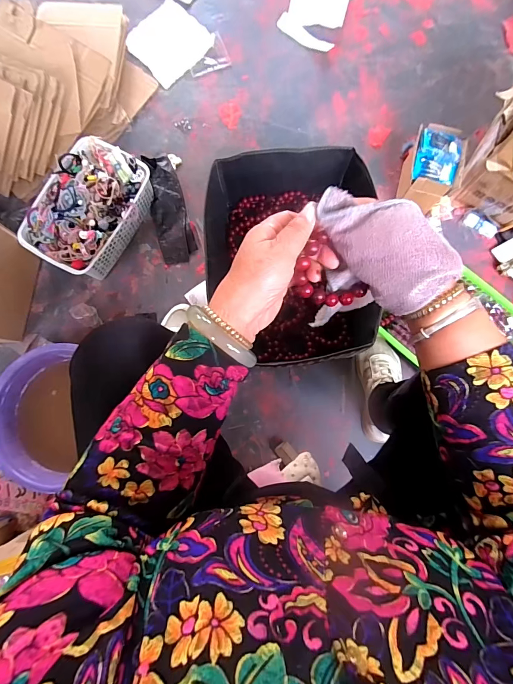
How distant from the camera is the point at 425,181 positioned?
0.743 m

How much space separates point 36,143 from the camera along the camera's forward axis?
31.64 inches

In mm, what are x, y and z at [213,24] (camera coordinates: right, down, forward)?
(-119, -875, 934)

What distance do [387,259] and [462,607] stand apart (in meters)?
0.239

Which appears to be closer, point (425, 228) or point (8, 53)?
point (425, 228)

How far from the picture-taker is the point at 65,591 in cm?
19.9

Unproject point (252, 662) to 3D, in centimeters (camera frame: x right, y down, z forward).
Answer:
(-0.2, 15.9, 16.8)

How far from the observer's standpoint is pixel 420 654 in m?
0.171

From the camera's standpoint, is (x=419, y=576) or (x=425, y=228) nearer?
(x=419, y=576)

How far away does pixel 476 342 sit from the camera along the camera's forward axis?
267mm

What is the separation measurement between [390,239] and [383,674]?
0.889 ft

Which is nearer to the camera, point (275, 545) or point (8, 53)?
point (275, 545)

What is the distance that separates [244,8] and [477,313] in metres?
1.147

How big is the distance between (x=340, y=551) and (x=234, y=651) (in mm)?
93

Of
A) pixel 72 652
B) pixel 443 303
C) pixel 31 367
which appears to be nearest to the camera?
pixel 72 652

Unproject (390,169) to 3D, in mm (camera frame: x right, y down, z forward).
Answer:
(348, -448, 881)

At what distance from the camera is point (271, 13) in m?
0.938

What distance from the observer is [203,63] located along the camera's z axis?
914mm

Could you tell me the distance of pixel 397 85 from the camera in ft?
2.991

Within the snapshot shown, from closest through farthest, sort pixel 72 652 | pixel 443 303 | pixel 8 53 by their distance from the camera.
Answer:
pixel 72 652 → pixel 443 303 → pixel 8 53

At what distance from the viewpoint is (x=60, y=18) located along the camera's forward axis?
84.4 centimetres

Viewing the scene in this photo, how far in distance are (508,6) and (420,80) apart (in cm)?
36.2

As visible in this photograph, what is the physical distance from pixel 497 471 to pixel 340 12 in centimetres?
120.5
